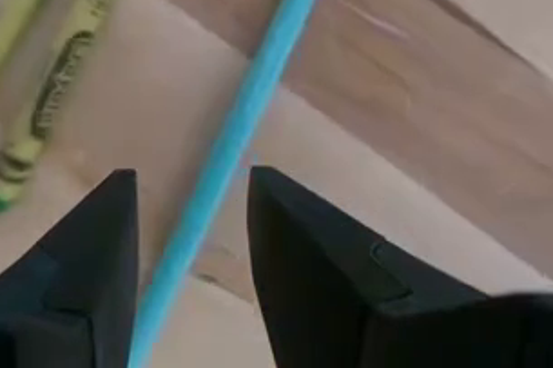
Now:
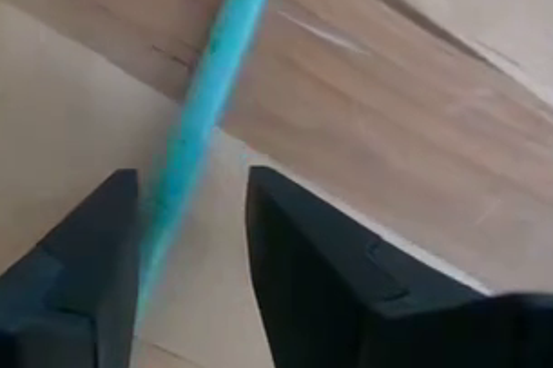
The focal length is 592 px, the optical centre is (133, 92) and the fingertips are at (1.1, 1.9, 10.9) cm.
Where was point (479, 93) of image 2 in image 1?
[513, 84]
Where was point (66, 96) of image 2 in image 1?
[172, 50]
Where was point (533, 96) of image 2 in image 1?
out of view
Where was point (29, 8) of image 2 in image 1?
out of view
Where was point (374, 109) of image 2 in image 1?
[418, 89]
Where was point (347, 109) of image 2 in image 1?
[395, 87]
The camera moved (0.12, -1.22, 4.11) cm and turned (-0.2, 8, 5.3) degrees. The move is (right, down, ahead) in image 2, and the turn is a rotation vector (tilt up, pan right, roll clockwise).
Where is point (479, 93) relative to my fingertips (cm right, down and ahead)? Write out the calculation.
Match in image 1: (513, 84)
Lens distortion: small
Corrected for the turn = (513, 84) rotated by (0.2, -8, -5.3) degrees = (403, 54)
Parallax in x = 403 - 479 = -76 px
Pixels from centre = 403 - 133 = 270 px
Depth = (focal length × move right - pixels from centre × move ahead) / parallax = (592 × 0.12 - 270 × 4.11) / (-76) = (71.04 - 1109.7) / (-76) = -1038.66 / (-76) = 13.7 cm
Right of the camera = (x - centre x) × depth / focal length = (479 - 133) × 13.7 / 592 = 8.0 cm
Down from the camera = (y - centre y) × depth / focal length = (93 - 92) × 13.7 / 592 = 0.0 cm
Offset = (right, down, depth) - fingertips = (8.0, 0.0, 13.7) - (1.1, 1.9, 10.9) = (6.9, -1.9, 2.8) cm
Between the fingers? no
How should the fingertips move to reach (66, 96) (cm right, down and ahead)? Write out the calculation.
Match in image 1: (172, 50)
Lens distortion: small
Corrected for the turn = (172, 50) rotated by (0.2, -8, -5.3) degrees = (85, 48)
Parallax in y = 48 - 96 = -48 px
Pixels from centre = 48 - 92 = -44 px
Depth = (focal length × move down - pixels from centre × move ahead) / parallax = (592 × (-1.22) - (-44) × 4.11) / (-48) = (-722.24 - (-180.84)) / (-48) = -541.4 / (-48) = 11.3 cm
Right of the camera = (x - centre x) × depth / focal length = (66 - 133) × 11.3 / 592 = -1.3 cm
Down from the camera = (y - centre y) × depth / focal length = (96 - 92) × 11.3 / 592 = 0.1 cm
Offset = (right, down, depth) - fingertips = (-1.3, 0.1, 11.3) - (1.1, 1.9, 10.9) = (-2.4, -1.8, 0.4) cm
Between the fingers? maybe
